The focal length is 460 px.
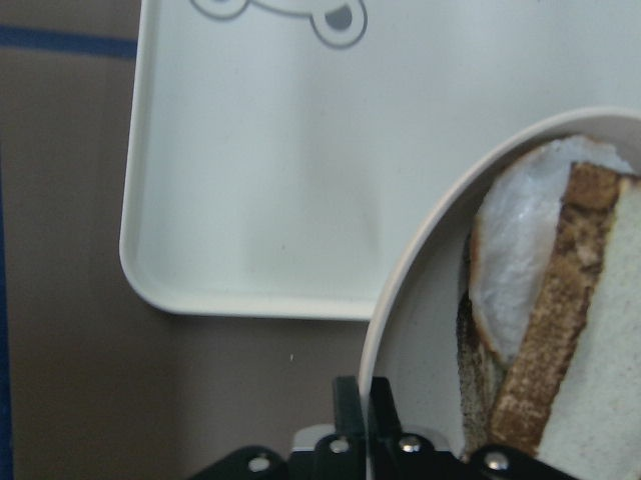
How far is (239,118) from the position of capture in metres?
0.261

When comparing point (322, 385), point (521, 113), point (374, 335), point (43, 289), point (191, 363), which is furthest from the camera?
point (521, 113)

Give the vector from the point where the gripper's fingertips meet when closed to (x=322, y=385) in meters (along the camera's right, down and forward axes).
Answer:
(-0.013, 0.033, 0.132)

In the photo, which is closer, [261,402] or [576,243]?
[576,243]

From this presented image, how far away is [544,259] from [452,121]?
0.141 meters

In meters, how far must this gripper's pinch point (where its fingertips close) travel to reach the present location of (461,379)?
0.065

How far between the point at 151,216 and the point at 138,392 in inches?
3.89

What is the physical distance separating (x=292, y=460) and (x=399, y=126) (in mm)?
225

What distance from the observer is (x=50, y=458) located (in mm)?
248

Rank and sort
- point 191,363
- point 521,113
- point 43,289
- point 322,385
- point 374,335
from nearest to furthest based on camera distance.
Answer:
point 374,335
point 43,289
point 191,363
point 322,385
point 521,113

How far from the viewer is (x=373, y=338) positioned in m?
0.182

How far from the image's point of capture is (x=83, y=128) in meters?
0.240

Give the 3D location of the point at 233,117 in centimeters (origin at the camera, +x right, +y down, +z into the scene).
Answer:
(-5.0, -7.0, 26.0)

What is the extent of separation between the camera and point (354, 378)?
158mm

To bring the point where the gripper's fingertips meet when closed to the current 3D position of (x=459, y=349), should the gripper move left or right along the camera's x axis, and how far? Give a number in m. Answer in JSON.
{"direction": "right", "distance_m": 0.047}

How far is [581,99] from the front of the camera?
13.10 inches

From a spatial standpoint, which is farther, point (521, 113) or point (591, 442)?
point (521, 113)

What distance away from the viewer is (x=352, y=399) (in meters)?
0.141

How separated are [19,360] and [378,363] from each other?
0.187 metres

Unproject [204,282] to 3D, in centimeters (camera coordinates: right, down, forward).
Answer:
(-6.7, 2.3, 26.3)

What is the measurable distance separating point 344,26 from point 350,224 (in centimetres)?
11.8

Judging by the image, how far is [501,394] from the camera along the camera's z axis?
0.639ft

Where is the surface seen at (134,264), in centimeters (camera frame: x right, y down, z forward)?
(-10.0, 1.2, 24.7)

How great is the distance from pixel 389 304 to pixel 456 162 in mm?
155

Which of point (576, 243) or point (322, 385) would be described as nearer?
point (576, 243)

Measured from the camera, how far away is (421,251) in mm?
196

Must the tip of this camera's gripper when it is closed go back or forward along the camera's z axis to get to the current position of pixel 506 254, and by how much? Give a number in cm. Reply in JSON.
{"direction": "forward", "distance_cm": 3.0}
